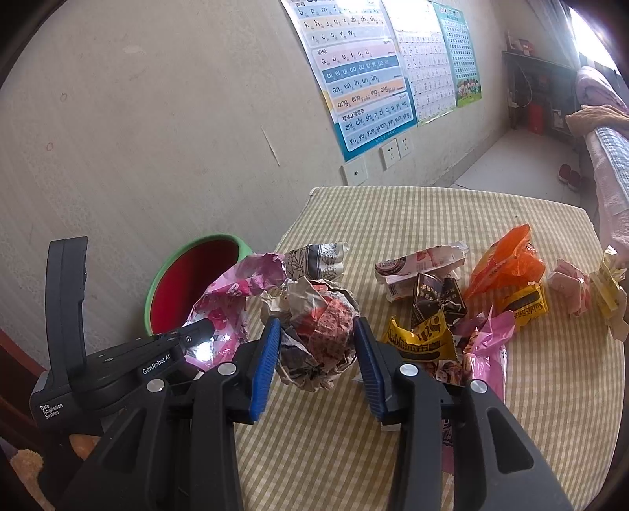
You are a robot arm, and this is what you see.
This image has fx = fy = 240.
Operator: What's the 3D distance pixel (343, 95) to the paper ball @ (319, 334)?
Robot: ~0.681 m
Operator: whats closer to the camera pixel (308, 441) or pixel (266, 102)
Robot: pixel (308, 441)
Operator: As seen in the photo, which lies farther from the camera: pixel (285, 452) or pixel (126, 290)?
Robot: pixel (126, 290)
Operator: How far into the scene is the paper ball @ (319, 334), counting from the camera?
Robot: ~0.115 m
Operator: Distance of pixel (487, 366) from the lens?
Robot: ~0.147 m
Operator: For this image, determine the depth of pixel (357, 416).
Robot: ~0.188 m
